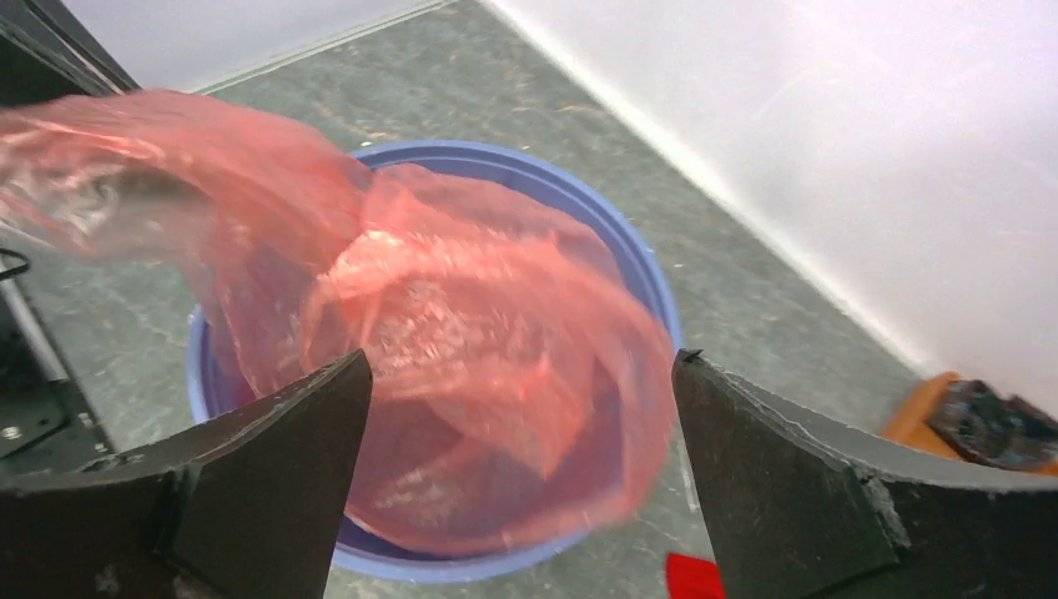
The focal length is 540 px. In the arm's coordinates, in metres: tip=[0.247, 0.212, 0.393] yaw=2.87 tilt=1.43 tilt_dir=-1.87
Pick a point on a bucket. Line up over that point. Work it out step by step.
Bucket: pixel (479, 161)
Spot straight below the gripper: (459, 543)
Offset right in the picture ≈ -0.011 m, after correcting for the viewing angle (in raw pixels, the point is right of the landing spot)
Offset up in the picture ≈ 0.187 m
Picture right, in the arm's axes = (cos(yaw), sin(yaw)) = (cos(2.87), sin(2.87)) = (-0.963, 0.268)
Picture up, in the arm's axes = (-sin(yaw), cos(yaw)) = (-0.268, -0.963)
Move = offset right × picture right + offset up × picture up = -0.011 × (-0.963, 0.268) + 0.187 × (-0.268, -0.963) = (-0.040, -0.183) m
Target = tip + move = (0.247, 0.212) + (-0.040, -0.183) = (0.207, 0.029) m
Distance to move = √((-0.040)² + (-0.183)²) = 0.187 m
Lined up already (within 0.02 m)? 0.187 ≥ 0.02, so no
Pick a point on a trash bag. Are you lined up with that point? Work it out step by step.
Trash bag: pixel (111, 192)
Spot straight below the gripper: (459, 543)
Offset right in the picture ≈ -0.125 m
Offset up in the picture ≈ 0.048 m
Picture right, in the arm's axes = (cos(yaw), sin(yaw)) = (cos(2.87), sin(2.87)) = (-0.963, 0.268)
Picture up, in the arm's axes = (-sin(yaw), cos(yaw)) = (-0.268, -0.963)
Move = offset right × picture right + offset up × picture up = -0.125 × (-0.963, 0.268) + 0.048 × (-0.268, -0.963) = (0.108, -0.080) m
Target = tip + move = (0.247, 0.212) + (0.108, -0.080) = (0.355, 0.132) m
Distance to move = √(0.108² + (-0.080)²) = 0.134 m
Lined up (within 0.02 m)? 0.134 ≥ 0.02, so no
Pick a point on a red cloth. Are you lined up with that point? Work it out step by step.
Red cloth: pixel (693, 574)
Spot straight below the gripper: (459, 543)
Offset right in the picture ≈ 0.208 m
Offset up in the picture ≈ -0.025 m
Picture right, in the arm's axes = (cos(yaw), sin(yaw)) = (cos(2.87), sin(2.87)) = (-0.963, 0.268)
Picture up, in the arm's axes = (-sin(yaw), cos(yaw)) = (-0.268, -0.963)
Move = offset right × picture right + offset up × picture up = 0.208 × (-0.963, 0.268) + (-0.025) × (-0.268, -0.963) = (-0.194, 0.080) m
Target = tip + move = (0.247, 0.212) + (-0.194, 0.080) = (0.053, 0.292) m
Distance to move = √((-0.194)² + 0.080²) = 0.210 m
Lined up (within 0.02 m)? 0.210 ≥ 0.02, so no
